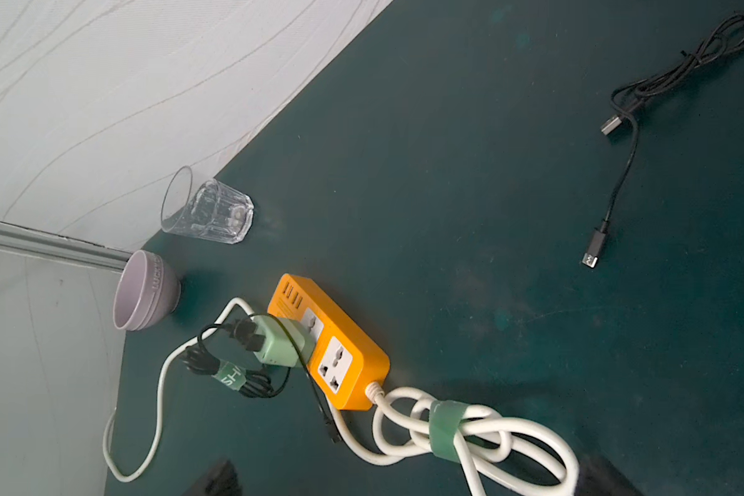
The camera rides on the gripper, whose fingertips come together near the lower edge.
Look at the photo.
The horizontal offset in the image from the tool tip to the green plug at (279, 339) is 10.5 centimeters to the left.
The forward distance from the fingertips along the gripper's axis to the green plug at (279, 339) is 21.8 centimeters.
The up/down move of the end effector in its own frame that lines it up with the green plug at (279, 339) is 13.5 centimeters down.
